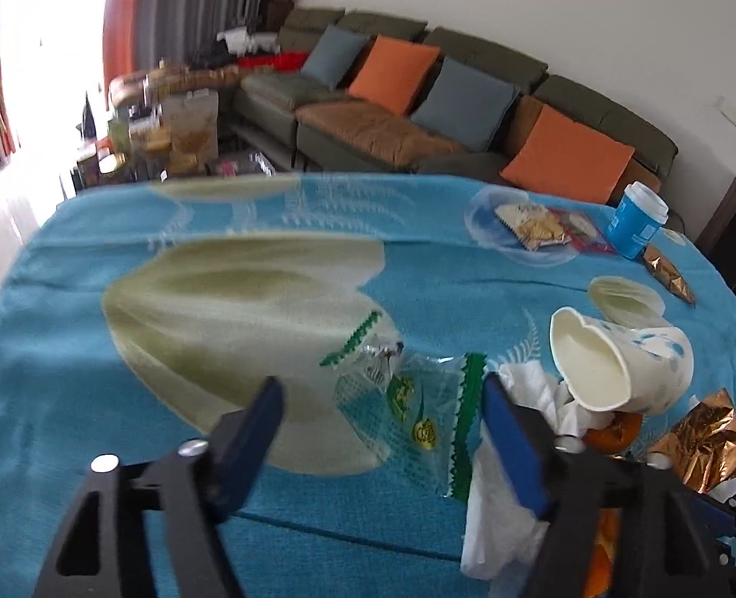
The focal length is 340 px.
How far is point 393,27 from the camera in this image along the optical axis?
1.481 m

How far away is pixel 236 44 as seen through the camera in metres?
1.836

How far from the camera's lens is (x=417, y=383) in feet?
0.425

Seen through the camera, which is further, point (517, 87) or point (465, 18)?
point (465, 18)

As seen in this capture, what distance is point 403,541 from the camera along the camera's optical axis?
0.098 metres

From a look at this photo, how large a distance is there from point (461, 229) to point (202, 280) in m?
0.177

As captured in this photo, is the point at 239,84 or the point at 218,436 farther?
the point at 239,84

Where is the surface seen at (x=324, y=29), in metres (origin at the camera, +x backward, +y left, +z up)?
(-1.757, 0.325, 1.869)

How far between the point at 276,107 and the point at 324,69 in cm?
46.6

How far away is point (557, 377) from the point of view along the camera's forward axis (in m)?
0.161

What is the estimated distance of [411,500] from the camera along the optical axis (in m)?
0.109

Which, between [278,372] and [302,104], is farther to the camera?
[302,104]

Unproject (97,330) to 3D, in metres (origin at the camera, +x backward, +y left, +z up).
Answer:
(-0.121, 0.131, -0.016)

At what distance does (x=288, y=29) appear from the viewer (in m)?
1.969

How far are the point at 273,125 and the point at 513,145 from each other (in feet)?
3.884

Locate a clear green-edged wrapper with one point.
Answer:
(416,408)

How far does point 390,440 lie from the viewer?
0.125 m

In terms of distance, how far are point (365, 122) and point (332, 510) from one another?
4.613ft
